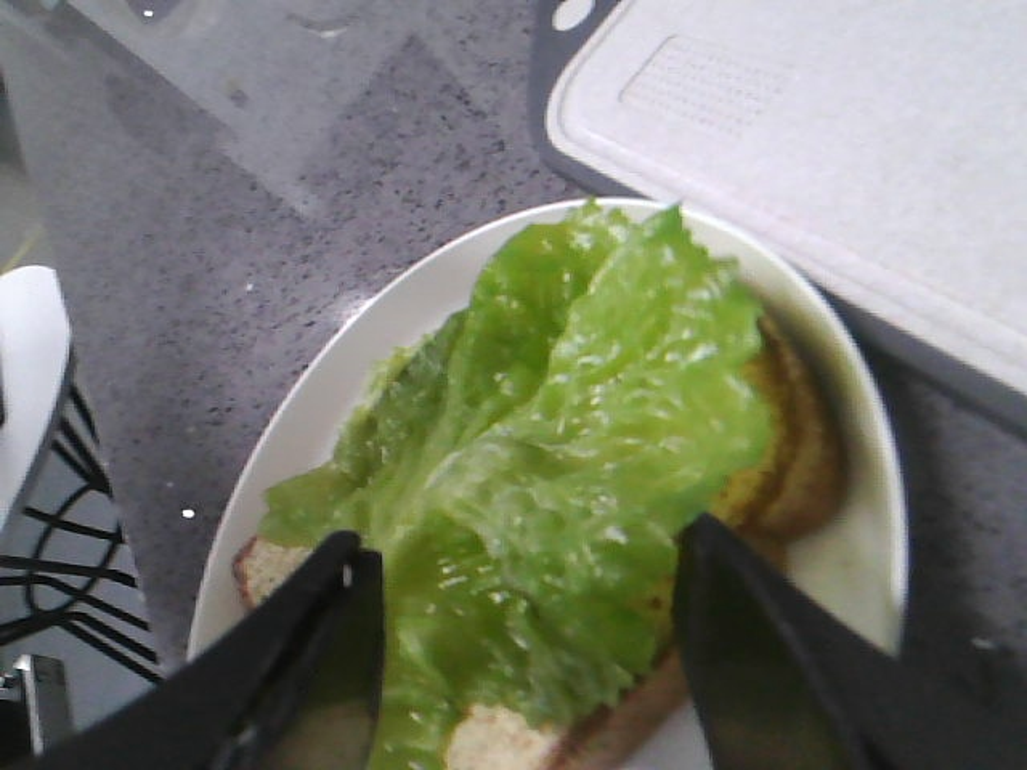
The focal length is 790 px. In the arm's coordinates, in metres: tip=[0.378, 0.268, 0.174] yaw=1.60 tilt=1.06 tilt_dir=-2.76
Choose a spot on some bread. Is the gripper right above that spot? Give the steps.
Bread: pixel (775, 501)
Where the gripper would land: (585, 612)
Offset right in the image ~ 0.029 m
Offset up in the image ~ 0.020 m
Image right, in the arm's axes = (cos(yaw), sin(yaw)) = (cos(1.60), sin(1.60)) = (-0.029, 1.000)
Image up, in the arm's axes = (-sin(yaw), cos(yaw)) = (-1.000, -0.029)
Move = offset right * image right + offset up * image up = 0.029 * (-0.029, 1.000) + 0.020 * (-1.000, -0.029) = (-0.021, 0.028) m
Target = tip + move = (0.378, 0.268) + (-0.021, 0.028) = (0.357, 0.296) m
Distance to move = sqrt((-0.021)**2 + 0.028**2) = 0.035 m
Lined up (within 0.02 m)? 0.035 >= 0.02, so no
